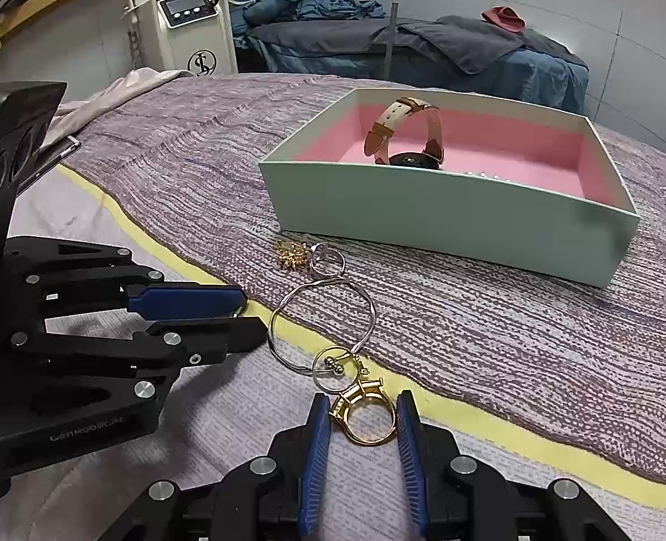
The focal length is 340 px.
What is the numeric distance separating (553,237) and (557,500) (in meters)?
0.12

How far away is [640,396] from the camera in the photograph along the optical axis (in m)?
0.09

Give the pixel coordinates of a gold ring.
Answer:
[366, 420]

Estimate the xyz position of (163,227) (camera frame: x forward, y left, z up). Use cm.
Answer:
(23.8, 13.0, 3.6)

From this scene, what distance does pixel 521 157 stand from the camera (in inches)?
9.50

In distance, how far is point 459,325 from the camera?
0.14 meters

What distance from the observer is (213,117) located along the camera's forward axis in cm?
39.1

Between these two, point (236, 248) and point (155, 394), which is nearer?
point (155, 394)

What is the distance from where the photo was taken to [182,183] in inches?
10.89

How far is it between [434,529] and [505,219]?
133mm

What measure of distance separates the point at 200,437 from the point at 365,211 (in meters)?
0.13

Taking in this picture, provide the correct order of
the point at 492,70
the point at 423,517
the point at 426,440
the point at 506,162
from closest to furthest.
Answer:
1. the point at 423,517
2. the point at 426,440
3. the point at 506,162
4. the point at 492,70

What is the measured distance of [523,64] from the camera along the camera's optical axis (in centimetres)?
62.4

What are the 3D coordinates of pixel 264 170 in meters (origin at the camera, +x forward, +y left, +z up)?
(0.185, 0.039, 0.057)

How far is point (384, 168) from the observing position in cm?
15.4

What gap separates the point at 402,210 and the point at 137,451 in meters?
0.17

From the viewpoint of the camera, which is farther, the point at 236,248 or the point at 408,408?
the point at 236,248

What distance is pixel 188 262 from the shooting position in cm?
20.5
